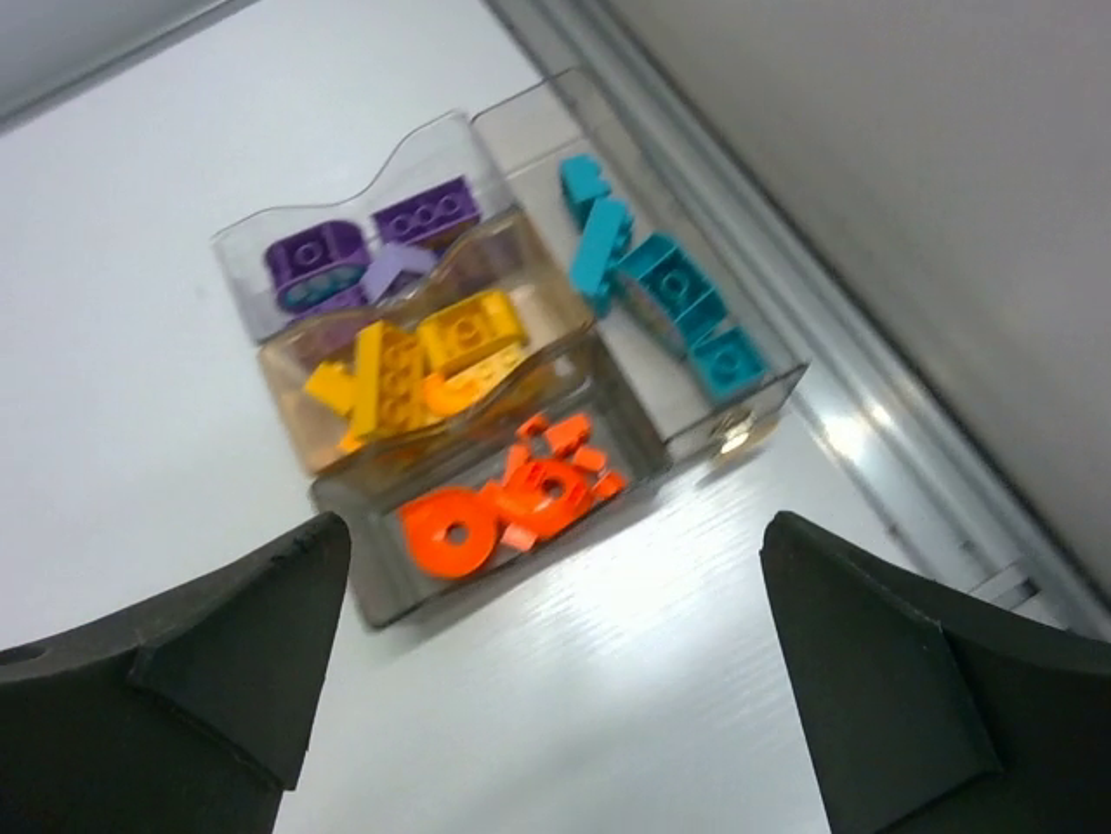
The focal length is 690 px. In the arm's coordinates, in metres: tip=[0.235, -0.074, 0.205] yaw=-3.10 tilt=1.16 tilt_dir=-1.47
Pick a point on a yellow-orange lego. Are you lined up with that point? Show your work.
Yellow-orange lego: pixel (330, 386)
Spot straight below the gripper: (612, 598)
Gap right in the image ≈ -0.148 m
Gap up in the image ≈ 0.112 m
Image right, in the arm's axes = (cos(yaw), sin(yaw)) = (cos(-3.10), sin(-3.10)) = (-0.999, -0.042)
Image up, in the arm's axes = (-sin(yaw), cos(yaw)) = (0.042, -0.999)
Move = gap right × image right + gap up × image up = -0.148 × (-0.999, -0.042) + 0.112 × (0.042, -0.999) = (0.153, -0.106) m
Goal = tip + move = (0.235, -0.074) + (0.153, -0.106) = (0.388, -0.180) m
Distance to move = √(0.153² + (-0.106)²) = 0.186 m
Lined up (within 0.02 m)? 0.186 ≥ 0.02, so no
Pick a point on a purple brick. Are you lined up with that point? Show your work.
Purple brick: pixel (400, 264)
Spot straight below the gripper: (612, 598)
Gap right in the image ≈ -0.108 m
Gap up in the image ≈ 0.176 m
Image right, in the arm's axes = (cos(yaw), sin(yaw)) = (cos(-3.10), sin(-3.10)) = (-0.999, -0.042)
Image up, in the arm's axes = (-sin(yaw), cos(yaw)) = (0.042, -0.999)
Move = gap right × image right + gap up × image up = -0.108 × (-0.999, -0.042) + 0.176 × (0.042, -0.999) = (0.115, -0.171) m
Goal = tip + move = (0.235, -0.074) + (0.115, -0.171) = (0.350, -0.245) m
Distance to move = √(0.115² + (-0.171)²) = 0.206 m
Lined up (within 0.02 m)? 0.206 ≥ 0.02, so no
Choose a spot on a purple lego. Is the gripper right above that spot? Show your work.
Purple lego: pixel (426, 221)
Spot straight below the gripper: (612, 598)
Gap right in the image ≈ -0.107 m
Gap up in the image ≈ 0.227 m
Image right, in the arm's axes = (cos(yaw), sin(yaw)) = (cos(-3.10), sin(-3.10)) = (-0.999, -0.042)
Image up, in the arm's axes = (-sin(yaw), cos(yaw)) = (0.042, -0.999)
Move = gap right × image right + gap up × image up = -0.107 × (-0.999, -0.042) + 0.227 × (0.042, -0.999) = (0.116, -0.222) m
Goal = tip + move = (0.235, -0.074) + (0.116, -0.222) = (0.351, -0.296) m
Distance to move = √(0.116² + (-0.222)²) = 0.250 m
Lined up (within 0.02 m)? 0.250 ≥ 0.02, so no
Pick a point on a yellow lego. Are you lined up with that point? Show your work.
Yellow lego: pixel (479, 325)
Spot straight below the gripper: (612, 598)
Gap right in the image ≈ -0.071 m
Gap up in the image ≈ 0.153 m
Image right, in the arm's axes = (cos(yaw), sin(yaw)) = (cos(-3.10), sin(-3.10)) = (-0.999, -0.042)
Image up, in the arm's axes = (-sin(yaw), cos(yaw)) = (0.042, -0.999)
Move = gap right × image right + gap up × image up = -0.071 × (-0.999, -0.042) + 0.153 × (0.042, -0.999) = (0.077, -0.150) m
Goal = tip + move = (0.235, -0.074) + (0.077, -0.150) = (0.312, -0.224) m
Distance to move = √(0.077² + (-0.150)²) = 0.169 m
Lined up (within 0.02 m)? 0.169 ≥ 0.02, so no
